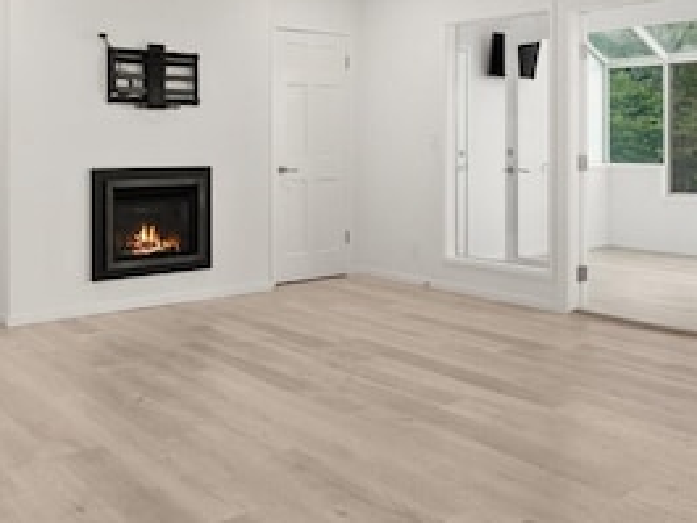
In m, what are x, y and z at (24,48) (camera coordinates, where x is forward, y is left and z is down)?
(4.75, 2.17, -1.42)

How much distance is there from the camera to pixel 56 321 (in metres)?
5.05

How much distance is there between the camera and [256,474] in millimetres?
2912

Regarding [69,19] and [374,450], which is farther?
[69,19]

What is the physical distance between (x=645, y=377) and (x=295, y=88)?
143 inches

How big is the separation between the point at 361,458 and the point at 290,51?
4284mm

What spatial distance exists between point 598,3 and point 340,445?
3.77 meters

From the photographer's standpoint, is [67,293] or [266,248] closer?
[67,293]

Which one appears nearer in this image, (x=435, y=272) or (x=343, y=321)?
(x=343, y=321)

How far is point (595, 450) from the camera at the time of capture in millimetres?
3295

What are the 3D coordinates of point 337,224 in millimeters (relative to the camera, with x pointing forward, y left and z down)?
(7087, 132, -362)

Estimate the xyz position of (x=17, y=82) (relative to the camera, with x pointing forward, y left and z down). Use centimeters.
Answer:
(474, 221, -118)

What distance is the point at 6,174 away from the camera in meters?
4.78

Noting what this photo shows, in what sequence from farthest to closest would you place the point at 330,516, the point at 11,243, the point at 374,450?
the point at 11,243, the point at 374,450, the point at 330,516

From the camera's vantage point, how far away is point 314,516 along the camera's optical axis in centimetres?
262

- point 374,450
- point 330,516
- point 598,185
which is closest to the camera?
point 330,516

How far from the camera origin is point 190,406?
3590mm

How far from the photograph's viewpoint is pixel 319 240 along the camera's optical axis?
693cm

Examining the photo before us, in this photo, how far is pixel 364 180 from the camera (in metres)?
7.15

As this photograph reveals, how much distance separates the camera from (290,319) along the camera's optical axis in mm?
5367

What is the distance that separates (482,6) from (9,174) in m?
3.82

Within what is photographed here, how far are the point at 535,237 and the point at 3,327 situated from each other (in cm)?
421

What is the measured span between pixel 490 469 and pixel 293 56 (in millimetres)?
4390
